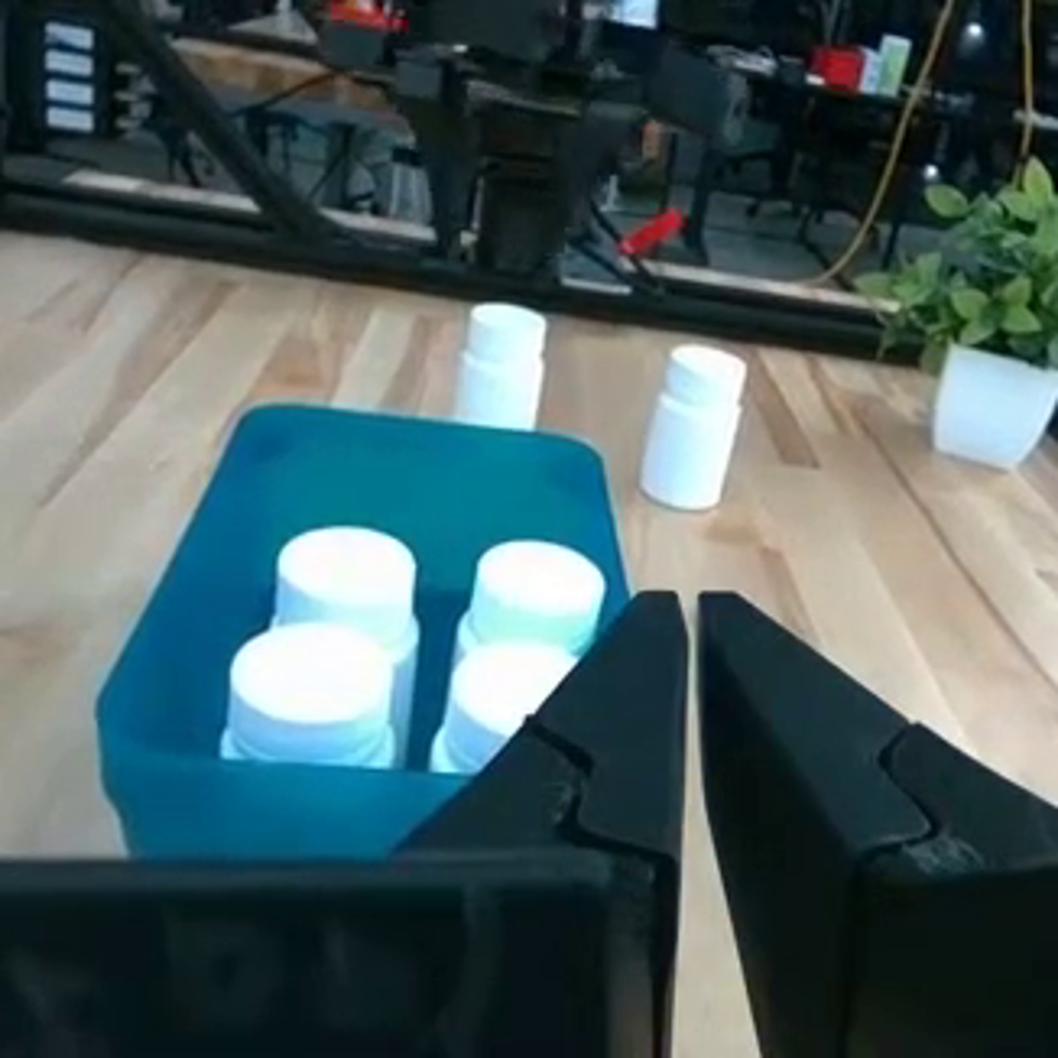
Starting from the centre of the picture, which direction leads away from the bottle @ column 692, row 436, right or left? Left
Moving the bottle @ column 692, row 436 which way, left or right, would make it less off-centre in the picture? Left
